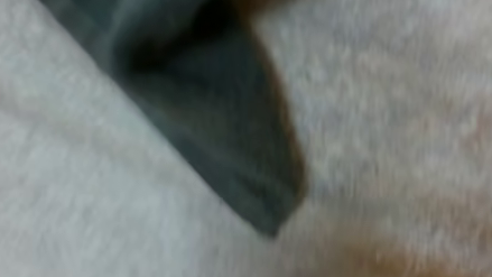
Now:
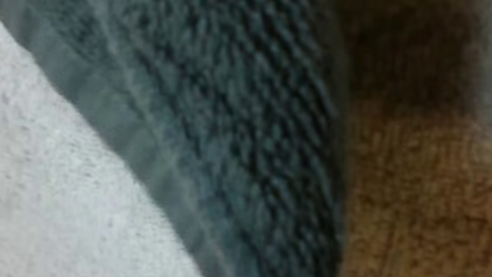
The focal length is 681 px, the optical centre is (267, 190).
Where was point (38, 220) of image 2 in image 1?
out of view
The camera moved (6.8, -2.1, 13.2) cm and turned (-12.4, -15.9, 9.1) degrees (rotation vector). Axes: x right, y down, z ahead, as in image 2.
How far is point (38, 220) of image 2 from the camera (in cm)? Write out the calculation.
Match in image 1: out of view, so can't triangulate
Depth ≈ 21.7 cm
